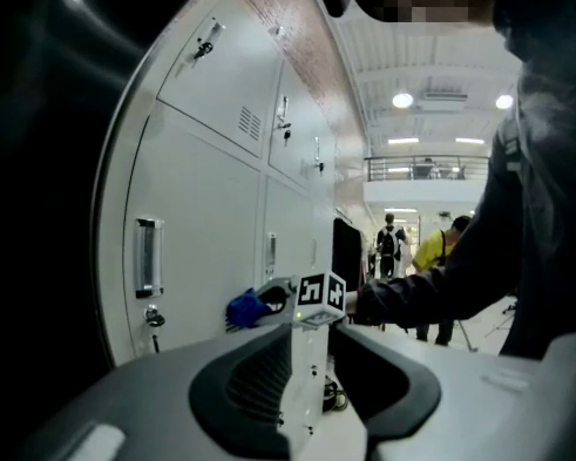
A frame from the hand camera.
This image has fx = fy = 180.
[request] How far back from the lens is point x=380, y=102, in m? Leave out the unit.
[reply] 3.14
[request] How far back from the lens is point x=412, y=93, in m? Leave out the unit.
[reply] 2.72
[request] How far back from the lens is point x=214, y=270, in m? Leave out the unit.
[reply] 0.31
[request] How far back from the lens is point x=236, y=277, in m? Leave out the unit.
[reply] 0.36
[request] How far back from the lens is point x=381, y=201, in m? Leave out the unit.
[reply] 3.66
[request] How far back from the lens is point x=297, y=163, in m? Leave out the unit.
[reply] 0.57
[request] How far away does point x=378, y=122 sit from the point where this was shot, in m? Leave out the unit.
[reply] 3.53
